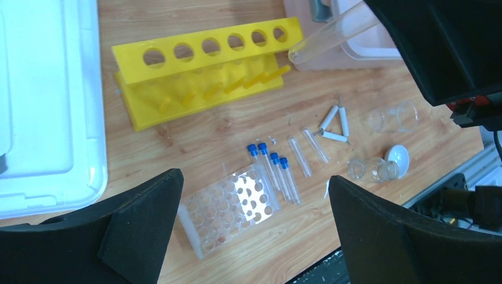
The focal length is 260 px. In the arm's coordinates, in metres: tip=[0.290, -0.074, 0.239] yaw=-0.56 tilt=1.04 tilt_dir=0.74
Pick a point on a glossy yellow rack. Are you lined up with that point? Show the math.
Glossy yellow rack: at (173, 88)
Spot straight below the gripper: (188, 172)
Offset right in the picture ~ -0.028 m
Offset up in the picture ~ 0.111 m
Picture right, in the arm's axes = (cos(yaw), sin(yaw)) = (cos(-0.56), sin(-0.56)) = (0.847, -0.531)
Picture up, in the arm's axes = (-sin(yaw), cos(yaw)) = (0.531, 0.847)
Move = offset right * picture right + offset up * picture up = -0.028 * (0.847, -0.531) + 0.111 * (0.531, 0.847) = (0.035, 0.109) m
Goal = tip + move = (0.290, -0.074) + (0.035, 0.109) = (0.325, 0.035) m
Length of the move = sqrt(0.035**2 + 0.109**2) = 0.114 m
Lined up (within 0.02 m)? 0.114 >= 0.02, so no
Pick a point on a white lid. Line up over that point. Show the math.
White lid: at (54, 177)
Spot straight below the gripper: (188, 172)
Offset right in the picture ~ -0.151 m
Offset up in the picture ~ -0.009 m
Picture right, in the arm's axes = (cos(yaw), sin(yaw)) = (cos(-0.56), sin(-0.56)) = (0.847, -0.531)
Picture up, in the arm's axes = (-sin(yaw), cos(yaw)) = (0.531, 0.847)
Move = offset right * picture right + offset up * picture up = -0.151 * (0.847, -0.531) + (-0.009) * (0.531, 0.847) = (-0.133, 0.073) m
Goal = tip + move = (0.290, -0.074) + (-0.133, 0.073) = (0.157, -0.001) m
Length of the move = sqrt((-0.133)**2 + 0.073**2) = 0.152 m
Lined up already (within 0.02 m)? 0.152 >= 0.02, so no
